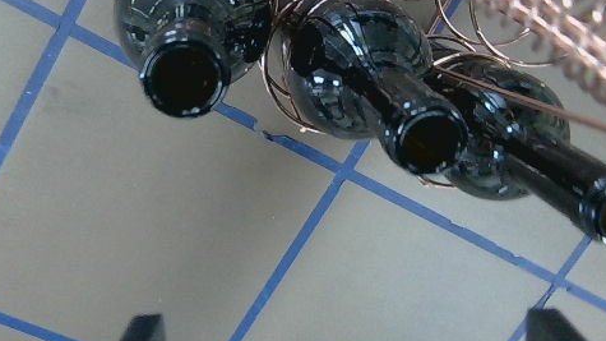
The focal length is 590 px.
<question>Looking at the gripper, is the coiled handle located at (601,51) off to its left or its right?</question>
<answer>right</answer>
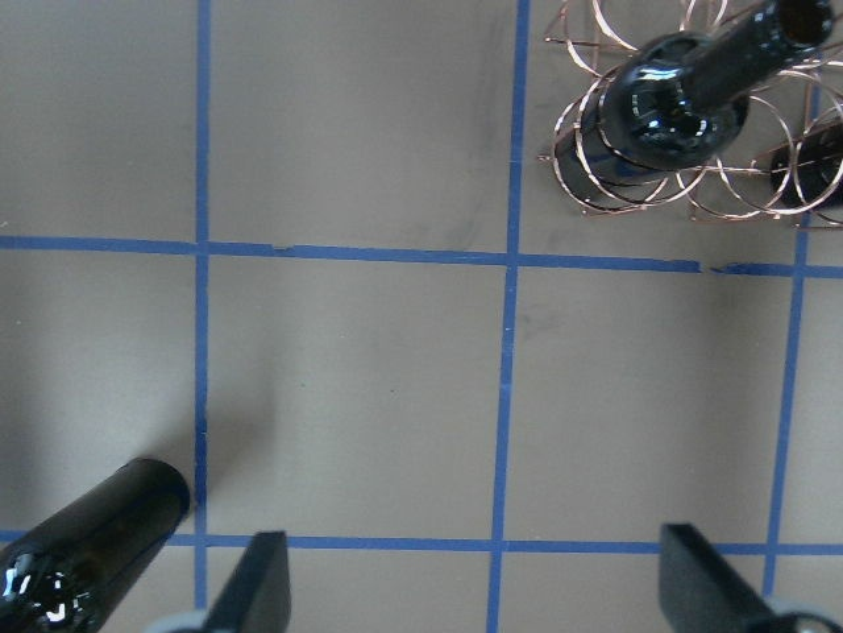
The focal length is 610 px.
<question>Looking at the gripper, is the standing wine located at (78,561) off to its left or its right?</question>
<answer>left</answer>
